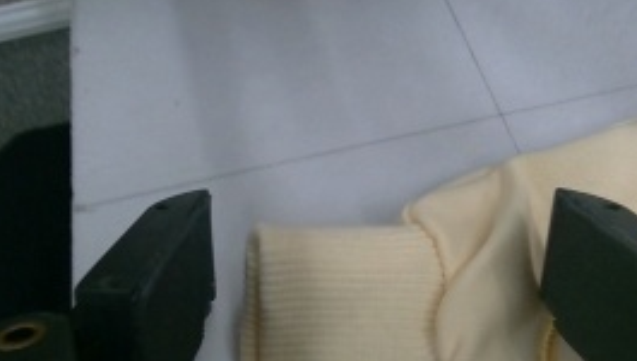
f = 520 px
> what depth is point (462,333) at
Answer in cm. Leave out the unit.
10.6
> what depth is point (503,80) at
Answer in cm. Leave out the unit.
13.7
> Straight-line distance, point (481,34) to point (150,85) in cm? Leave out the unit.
9.2
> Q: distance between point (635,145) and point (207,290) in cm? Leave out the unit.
9.5
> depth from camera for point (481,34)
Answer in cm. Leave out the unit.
14.5
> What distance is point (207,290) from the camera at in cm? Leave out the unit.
9.9
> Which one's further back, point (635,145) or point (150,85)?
point (150,85)
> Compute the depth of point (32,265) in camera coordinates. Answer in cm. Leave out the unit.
17.8
